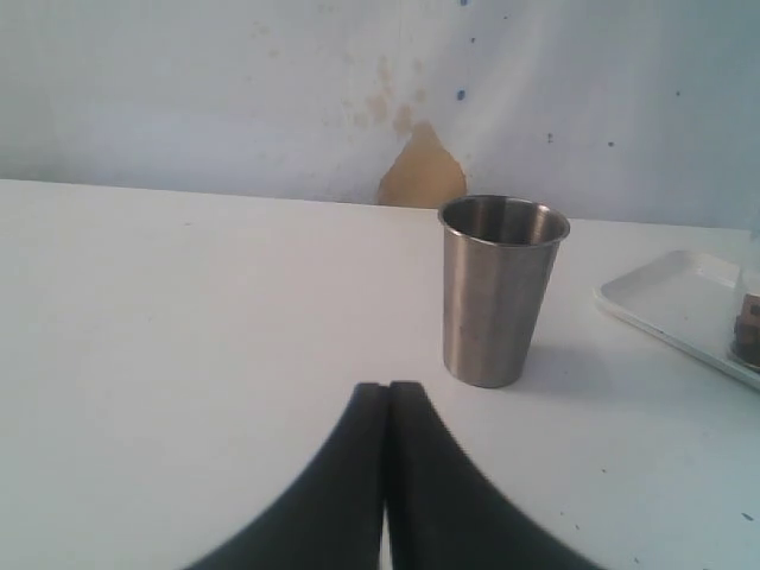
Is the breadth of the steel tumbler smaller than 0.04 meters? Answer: No.
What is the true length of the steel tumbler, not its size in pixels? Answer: Roughly 0.137 meters.
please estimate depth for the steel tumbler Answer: Roughly 0.369 meters.
